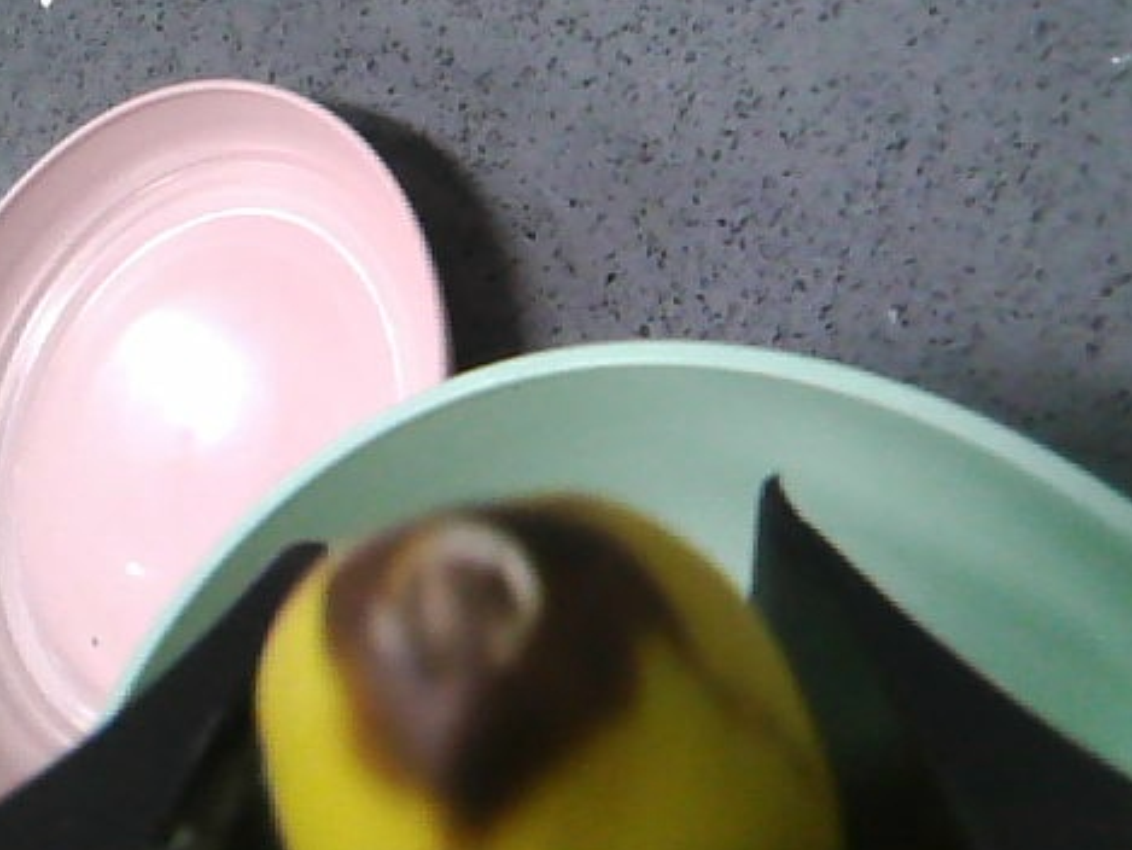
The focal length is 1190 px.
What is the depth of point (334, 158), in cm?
30.7
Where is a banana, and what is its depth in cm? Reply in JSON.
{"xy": [522, 703], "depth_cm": 7.7}
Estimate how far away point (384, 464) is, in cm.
18.8
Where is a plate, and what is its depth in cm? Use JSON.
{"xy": [201, 288], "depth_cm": 34.1}
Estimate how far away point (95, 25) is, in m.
0.41
